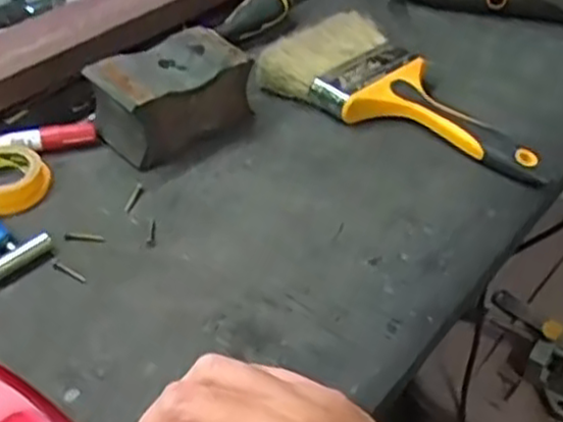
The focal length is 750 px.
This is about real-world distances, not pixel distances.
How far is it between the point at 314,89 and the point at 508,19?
0.26 m

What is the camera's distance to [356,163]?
1.733ft

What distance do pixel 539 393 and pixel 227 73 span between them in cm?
55.3

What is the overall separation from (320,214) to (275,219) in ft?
0.10

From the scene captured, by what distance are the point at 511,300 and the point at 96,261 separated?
654 millimetres

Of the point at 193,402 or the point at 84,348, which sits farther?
the point at 84,348

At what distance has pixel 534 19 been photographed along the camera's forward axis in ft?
2.38

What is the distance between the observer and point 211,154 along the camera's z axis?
54.9 centimetres

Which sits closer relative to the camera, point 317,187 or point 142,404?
point 142,404

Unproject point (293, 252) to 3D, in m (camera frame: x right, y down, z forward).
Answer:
(0.007, 0.026, 0.468)

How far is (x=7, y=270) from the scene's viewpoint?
445 mm

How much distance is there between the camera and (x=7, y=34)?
567 mm

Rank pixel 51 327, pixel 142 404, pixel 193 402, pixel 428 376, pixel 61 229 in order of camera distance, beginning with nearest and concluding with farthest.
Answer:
pixel 193 402 → pixel 142 404 → pixel 51 327 → pixel 61 229 → pixel 428 376

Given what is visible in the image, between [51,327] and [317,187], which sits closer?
[51,327]

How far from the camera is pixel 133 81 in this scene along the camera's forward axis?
518 mm

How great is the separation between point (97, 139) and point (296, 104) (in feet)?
0.51

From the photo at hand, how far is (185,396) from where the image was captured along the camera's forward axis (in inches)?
12.78

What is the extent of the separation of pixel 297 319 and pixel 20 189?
20.3cm

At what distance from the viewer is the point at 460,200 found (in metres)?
0.51

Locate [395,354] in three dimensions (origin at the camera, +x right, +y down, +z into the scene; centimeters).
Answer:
(6.2, 7.8, 41.2)

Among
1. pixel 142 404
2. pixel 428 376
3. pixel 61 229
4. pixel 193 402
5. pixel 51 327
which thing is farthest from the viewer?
pixel 428 376

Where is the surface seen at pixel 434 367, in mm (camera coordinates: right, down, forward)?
(171, 175, 843)

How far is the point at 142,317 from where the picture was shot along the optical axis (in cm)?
42.9
